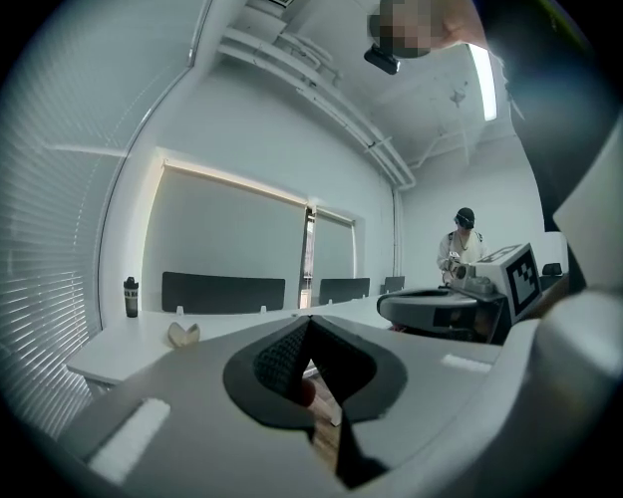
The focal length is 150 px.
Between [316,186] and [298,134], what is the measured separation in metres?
0.62

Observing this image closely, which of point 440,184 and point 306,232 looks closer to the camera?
point 306,232

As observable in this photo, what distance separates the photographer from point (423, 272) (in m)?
2.40

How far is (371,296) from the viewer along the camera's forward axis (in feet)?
6.49

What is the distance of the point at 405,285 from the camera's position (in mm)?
2622

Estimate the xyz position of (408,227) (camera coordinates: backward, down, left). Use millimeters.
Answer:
(-2703, -424, -1938)

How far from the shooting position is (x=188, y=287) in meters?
0.73

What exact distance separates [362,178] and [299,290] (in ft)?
5.99

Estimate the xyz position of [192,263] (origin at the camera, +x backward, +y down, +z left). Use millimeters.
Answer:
(-893, 104, 826)

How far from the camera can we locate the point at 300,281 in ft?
4.81

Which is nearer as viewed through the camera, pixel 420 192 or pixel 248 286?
pixel 248 286

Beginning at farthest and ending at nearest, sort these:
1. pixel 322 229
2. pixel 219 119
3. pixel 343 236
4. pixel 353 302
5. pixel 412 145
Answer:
pixel 412 145
pixel 343 236
pixel 322 229
pixel 353 302
pixel 219 119

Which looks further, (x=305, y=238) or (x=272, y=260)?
(x=305, y=238)

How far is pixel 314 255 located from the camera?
63.90 inches

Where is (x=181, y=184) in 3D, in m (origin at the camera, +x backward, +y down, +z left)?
(-0.839, -0.461, 0.937)

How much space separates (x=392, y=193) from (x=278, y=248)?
2.70 meters

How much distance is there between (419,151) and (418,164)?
43.6cm

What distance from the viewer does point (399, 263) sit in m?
2.62

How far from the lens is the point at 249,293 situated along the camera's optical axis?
954 millimetres

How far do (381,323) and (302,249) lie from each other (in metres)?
0.94

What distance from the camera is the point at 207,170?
94.3 cm

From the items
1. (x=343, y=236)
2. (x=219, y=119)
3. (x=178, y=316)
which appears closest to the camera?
(x=178, y=316)

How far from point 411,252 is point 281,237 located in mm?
2557
